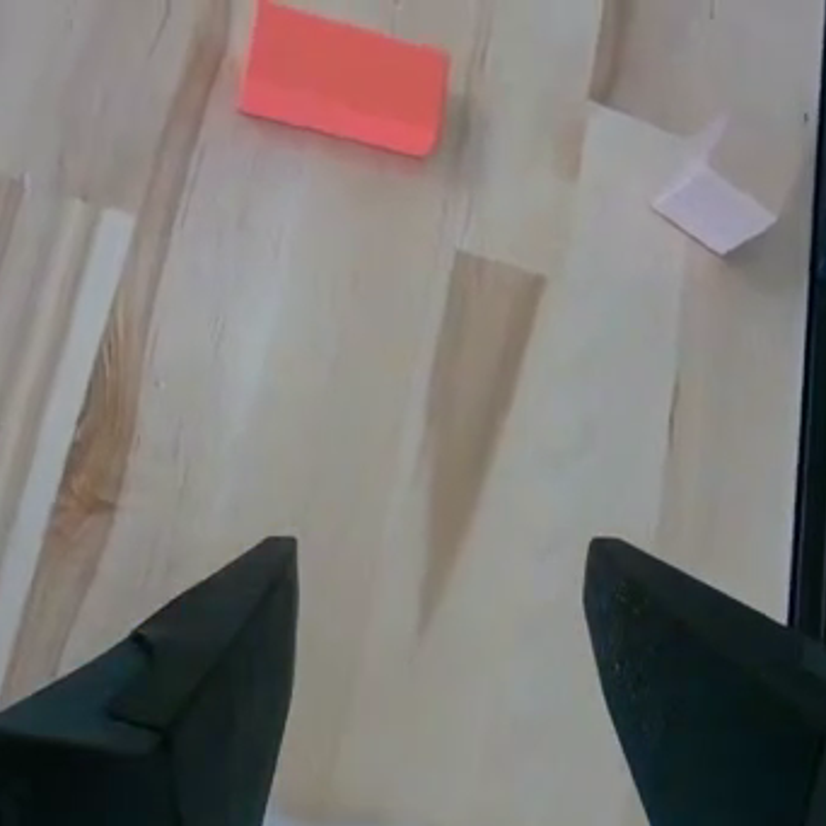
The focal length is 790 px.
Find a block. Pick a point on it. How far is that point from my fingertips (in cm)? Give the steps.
Where the fingertips would meet: pixel (456, 578), depth: about 11.0 cm
Block: pixel (348, 83), depth: about 23.3 cm
Ahead = object depth - fingertip depth = 23.3 - 11.0 = 12.3 cm
Right of the fingertips: about -2.0 cm
Down from the fingertips: about -12.6 cm
Distance = sqrt(ahead^2 + right^2 + down^2) = sqrt(12.3^2 + (-2.0)^2 + (-12.6)^2) = 17.7 cm
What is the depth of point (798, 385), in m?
0.274
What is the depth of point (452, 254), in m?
0.248
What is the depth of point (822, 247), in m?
0.284
